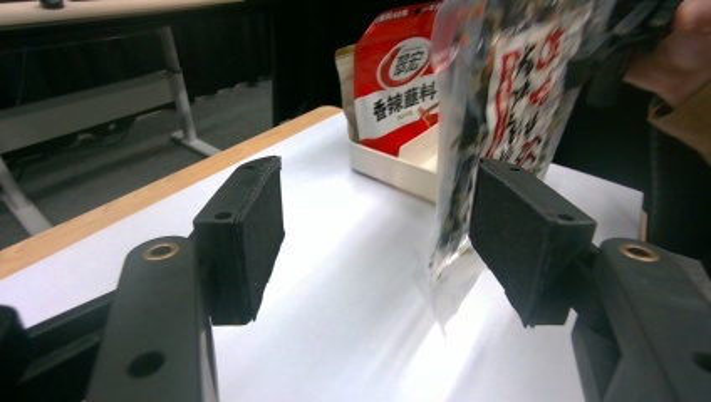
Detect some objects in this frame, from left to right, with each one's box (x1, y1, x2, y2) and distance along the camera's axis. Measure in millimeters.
- white shallow box: [349, 126, 438, 203], 458 mm
- red seasoning packet: [354, 2, 441, 156], 467 mm

